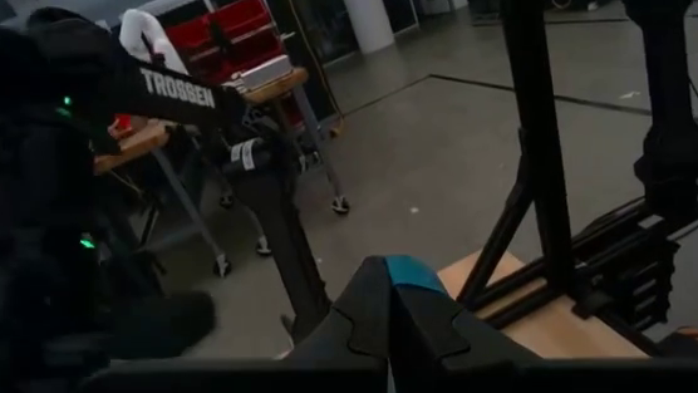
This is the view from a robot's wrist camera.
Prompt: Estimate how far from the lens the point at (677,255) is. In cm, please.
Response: The point at (677,255) sits about 150.0 centimeters away.

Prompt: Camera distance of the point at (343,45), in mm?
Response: Roughly 5974 millimeters from the viewpoint.

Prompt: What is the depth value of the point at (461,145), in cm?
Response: The camera is 306.3 centimeters from the point at (461,145).

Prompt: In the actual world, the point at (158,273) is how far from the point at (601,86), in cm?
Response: approx 336.5 centimeters

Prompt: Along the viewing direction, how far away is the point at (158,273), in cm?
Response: 248.9 centimeters.

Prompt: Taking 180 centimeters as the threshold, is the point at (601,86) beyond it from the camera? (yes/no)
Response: yes

